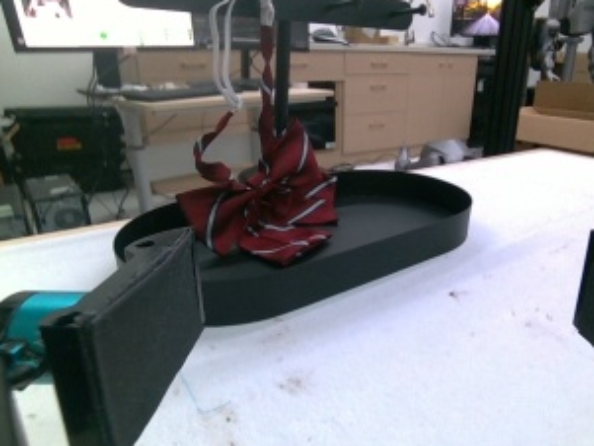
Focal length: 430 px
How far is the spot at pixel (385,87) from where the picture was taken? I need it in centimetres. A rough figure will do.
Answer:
312 centimetres
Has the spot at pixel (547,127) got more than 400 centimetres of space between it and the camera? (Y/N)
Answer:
N
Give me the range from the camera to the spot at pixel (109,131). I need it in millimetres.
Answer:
2558 millimetres
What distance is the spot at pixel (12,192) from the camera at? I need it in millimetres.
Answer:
1511 millimetres
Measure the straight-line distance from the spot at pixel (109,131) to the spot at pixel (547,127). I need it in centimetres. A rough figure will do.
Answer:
232 centimetres
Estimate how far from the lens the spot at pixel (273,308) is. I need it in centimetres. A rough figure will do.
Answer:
26 centimetres
